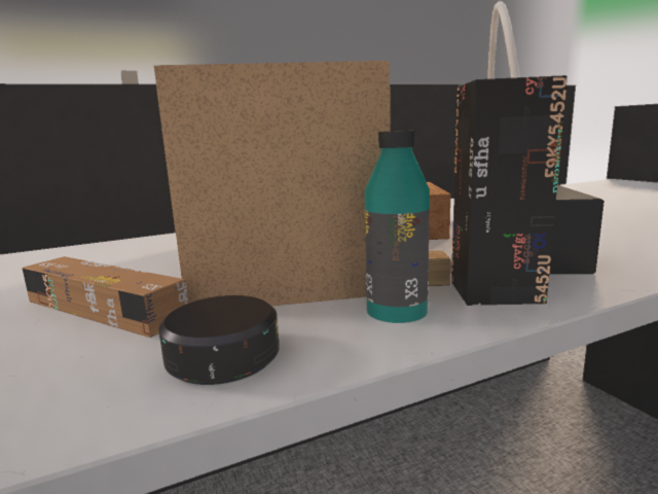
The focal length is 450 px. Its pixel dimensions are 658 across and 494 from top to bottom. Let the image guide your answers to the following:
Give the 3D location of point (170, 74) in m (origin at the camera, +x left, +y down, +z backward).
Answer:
(0.131, -0.143, -0.370)

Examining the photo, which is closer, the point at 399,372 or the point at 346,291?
the point at 399,372

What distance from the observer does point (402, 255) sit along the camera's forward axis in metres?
0.369

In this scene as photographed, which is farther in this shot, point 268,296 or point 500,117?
point 268,296

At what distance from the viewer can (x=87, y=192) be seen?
2.741ft

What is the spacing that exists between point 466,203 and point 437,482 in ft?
2.816

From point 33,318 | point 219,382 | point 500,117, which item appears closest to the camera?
point 219,382

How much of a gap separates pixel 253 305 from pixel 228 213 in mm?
102

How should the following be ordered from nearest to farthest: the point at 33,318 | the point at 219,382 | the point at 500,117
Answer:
1. the point at 219,382
2. the point at 500,117
3. the point at 33,318

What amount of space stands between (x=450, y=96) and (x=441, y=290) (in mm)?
819

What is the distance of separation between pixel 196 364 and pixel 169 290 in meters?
0.114

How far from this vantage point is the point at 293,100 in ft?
1.279

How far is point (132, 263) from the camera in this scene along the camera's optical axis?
23.51 inches

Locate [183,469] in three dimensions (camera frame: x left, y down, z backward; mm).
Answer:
(83, 128, -256)

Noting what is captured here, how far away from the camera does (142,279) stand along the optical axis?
0.405 metres

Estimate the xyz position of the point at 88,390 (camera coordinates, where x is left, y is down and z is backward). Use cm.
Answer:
(16.2, 9.7, -30.1)

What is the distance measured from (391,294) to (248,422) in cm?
16.4

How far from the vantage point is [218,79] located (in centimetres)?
37.6

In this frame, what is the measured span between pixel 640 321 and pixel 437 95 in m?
0.823

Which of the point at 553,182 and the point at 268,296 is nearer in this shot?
the point at 553,182

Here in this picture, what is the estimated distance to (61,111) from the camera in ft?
2.594

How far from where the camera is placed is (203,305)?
0.349 meters

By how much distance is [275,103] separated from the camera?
0.388m
